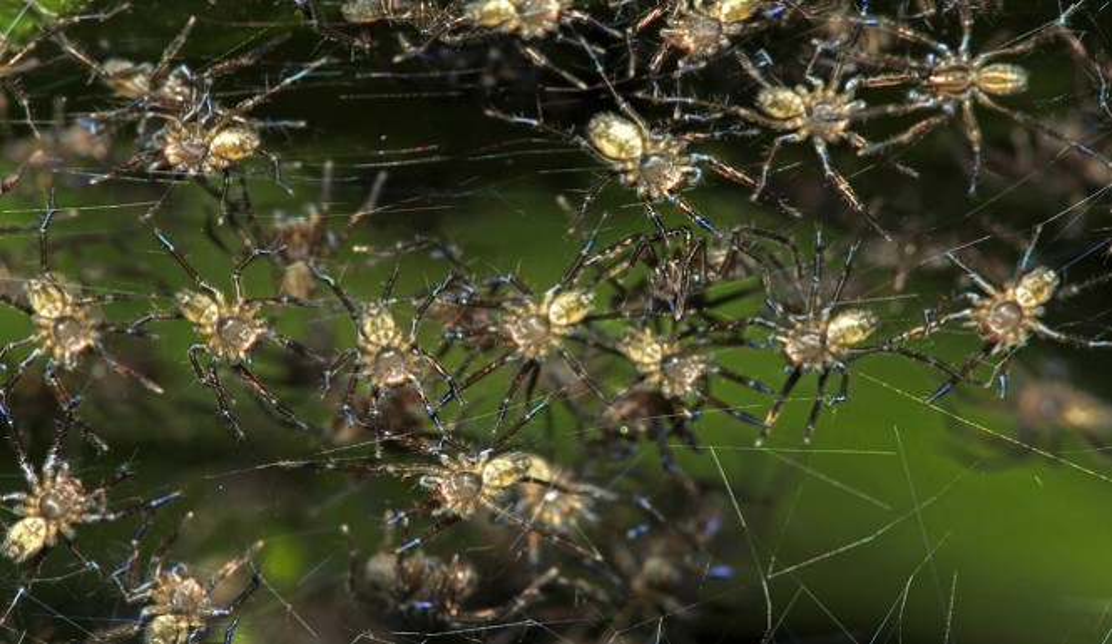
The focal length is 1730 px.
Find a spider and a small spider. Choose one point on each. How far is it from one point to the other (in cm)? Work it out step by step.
Spider: pixel (641, 158), depth ≈ 6.1 cm
Small spider: pixel (464, 484), depth ≈ 6.1 cm
Offset in the image plane ≈ 1.3 cm
Depth offset = 6.1 - 6.1 = 0.0 cm
Distance = √(offset in the image plane² + depth offset²) = √(1.3² + 0.0²) = 1.3 cm
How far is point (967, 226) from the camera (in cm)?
6.1
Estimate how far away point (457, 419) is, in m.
0.062
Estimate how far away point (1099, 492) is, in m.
0.059
